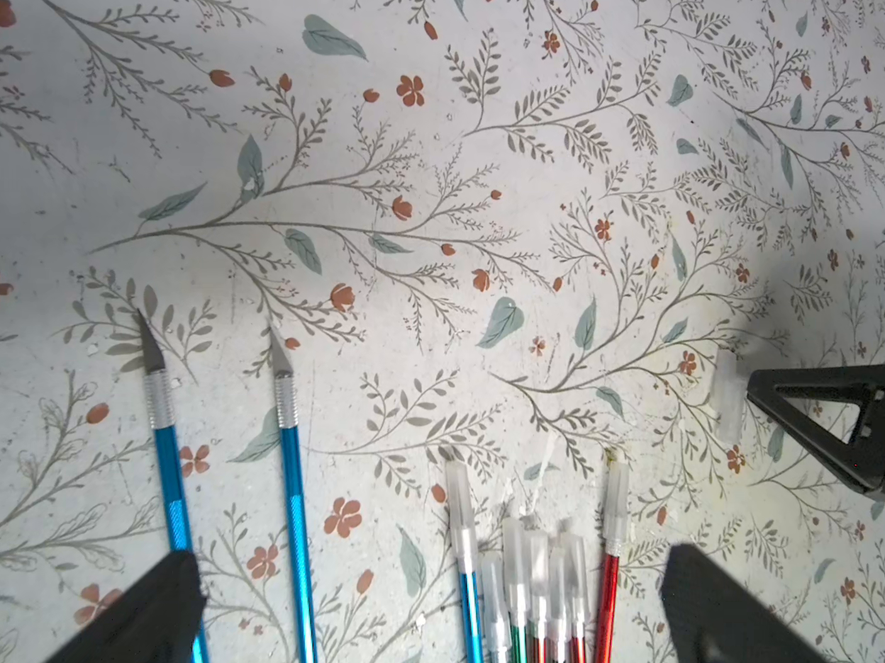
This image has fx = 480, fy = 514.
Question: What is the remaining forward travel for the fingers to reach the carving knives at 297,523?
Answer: 7.6 centimeters.

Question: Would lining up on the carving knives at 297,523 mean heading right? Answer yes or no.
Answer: No.

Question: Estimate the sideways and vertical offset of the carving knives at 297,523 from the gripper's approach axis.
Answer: Left: 5.4 centimeters, then down: 8.0 centimeters.

